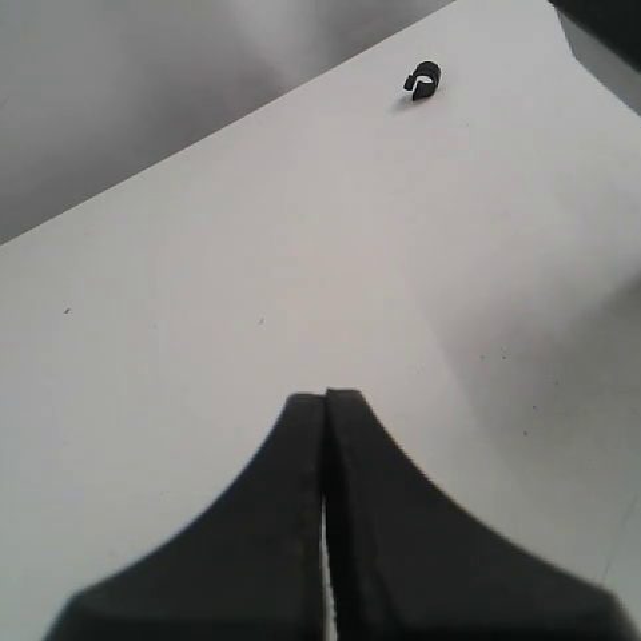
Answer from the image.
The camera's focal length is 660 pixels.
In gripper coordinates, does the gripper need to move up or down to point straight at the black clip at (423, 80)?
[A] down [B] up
B

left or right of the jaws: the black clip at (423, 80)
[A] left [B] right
B

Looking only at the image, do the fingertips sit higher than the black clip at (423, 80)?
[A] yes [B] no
B

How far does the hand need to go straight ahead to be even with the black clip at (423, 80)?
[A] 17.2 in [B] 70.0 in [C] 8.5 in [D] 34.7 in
A

